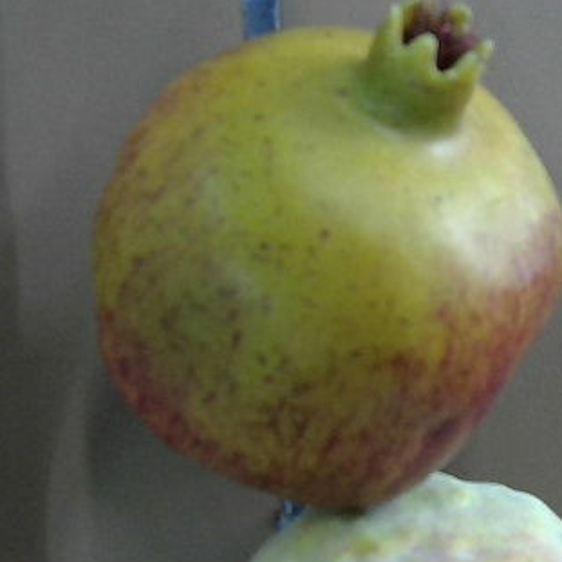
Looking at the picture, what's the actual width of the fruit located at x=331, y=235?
74 millimeters
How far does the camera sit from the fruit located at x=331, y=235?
110 millimeters
